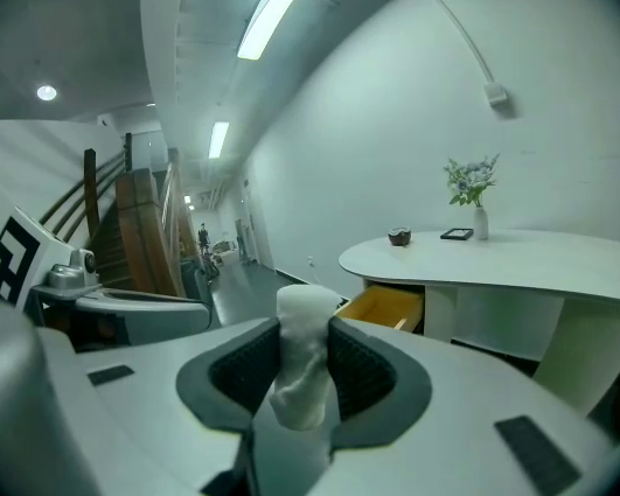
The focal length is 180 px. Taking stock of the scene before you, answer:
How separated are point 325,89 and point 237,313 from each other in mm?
2394

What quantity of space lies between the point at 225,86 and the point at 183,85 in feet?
1.557

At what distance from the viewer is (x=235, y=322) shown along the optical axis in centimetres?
173.5

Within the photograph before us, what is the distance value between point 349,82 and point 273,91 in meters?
1.243

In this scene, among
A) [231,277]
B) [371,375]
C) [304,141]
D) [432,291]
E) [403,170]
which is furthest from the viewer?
[231,277]

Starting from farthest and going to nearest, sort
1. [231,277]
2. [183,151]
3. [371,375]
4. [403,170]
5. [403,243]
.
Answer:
1. [231,277]
2. [183,151]
3. [403,170]
4. [403,243]
5. [371,375]

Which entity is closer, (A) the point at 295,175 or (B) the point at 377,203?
(B) the point at 377,203

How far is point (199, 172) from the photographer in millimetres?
3299

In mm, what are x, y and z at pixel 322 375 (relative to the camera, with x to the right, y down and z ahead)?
(8, 80, 100)

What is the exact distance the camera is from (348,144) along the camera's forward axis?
1127 mm

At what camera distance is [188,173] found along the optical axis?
3219 millimetres

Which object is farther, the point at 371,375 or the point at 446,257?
the point at 446,257

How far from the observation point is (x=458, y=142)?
60.6cm

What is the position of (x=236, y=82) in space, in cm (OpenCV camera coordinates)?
(-81.5, -183.1, 139.0)

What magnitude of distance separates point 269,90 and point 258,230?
7.889 ft

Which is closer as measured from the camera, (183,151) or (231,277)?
(183,151)

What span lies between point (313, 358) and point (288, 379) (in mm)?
23

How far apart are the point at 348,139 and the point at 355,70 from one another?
1.621 feet

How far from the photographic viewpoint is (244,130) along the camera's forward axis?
2438 mm

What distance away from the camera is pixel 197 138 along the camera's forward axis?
218.3 centimetres

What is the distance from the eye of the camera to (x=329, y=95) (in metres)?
1.083

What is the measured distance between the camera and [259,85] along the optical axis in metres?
1.540

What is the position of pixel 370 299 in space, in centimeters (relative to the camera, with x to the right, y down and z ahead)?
(25.2, 21.6, 71.5)
